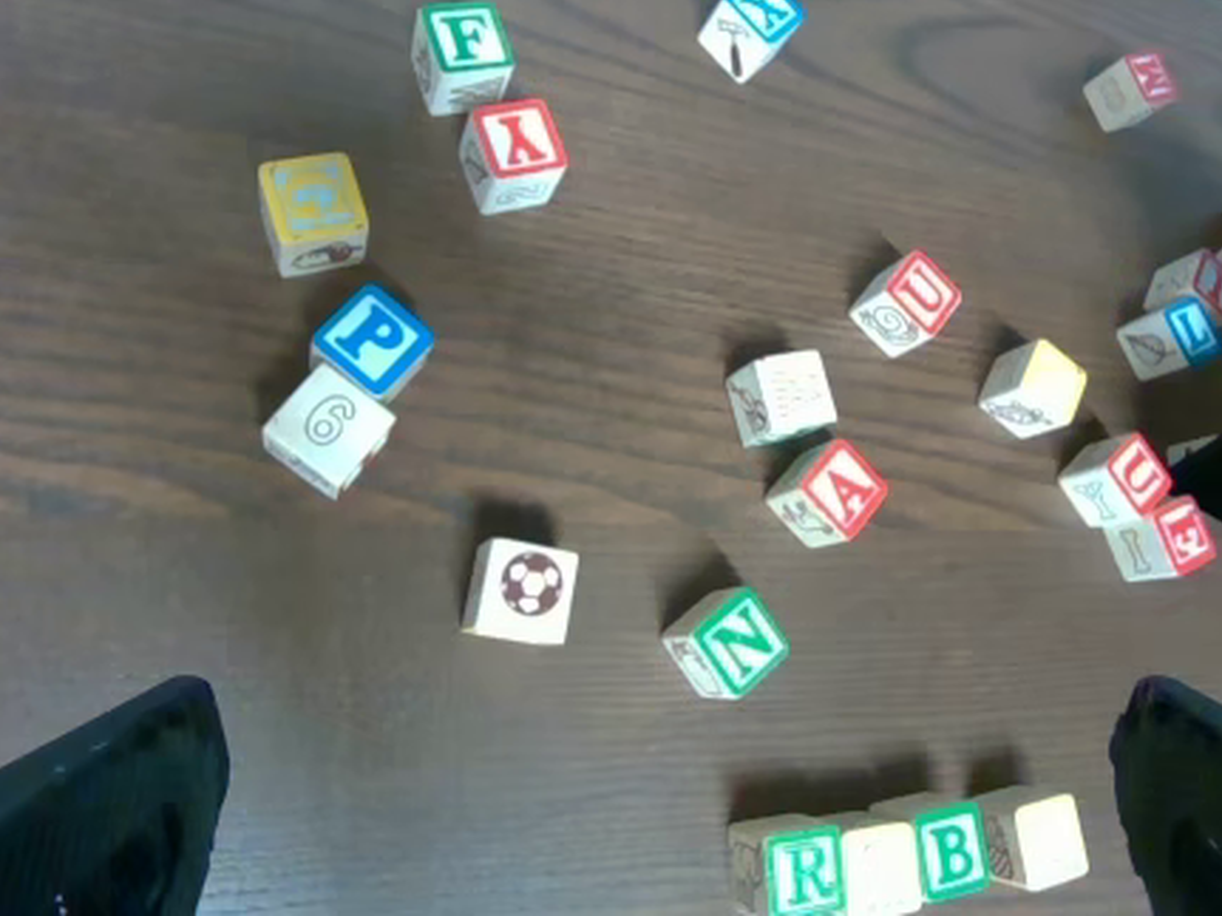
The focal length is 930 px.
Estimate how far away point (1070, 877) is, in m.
0.349
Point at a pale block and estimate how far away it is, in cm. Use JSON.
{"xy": [1036, 381], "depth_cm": 40.7}
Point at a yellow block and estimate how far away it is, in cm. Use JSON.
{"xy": [310, 197], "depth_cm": 31.1}
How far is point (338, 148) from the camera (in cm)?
35.2
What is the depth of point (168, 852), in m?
0.089
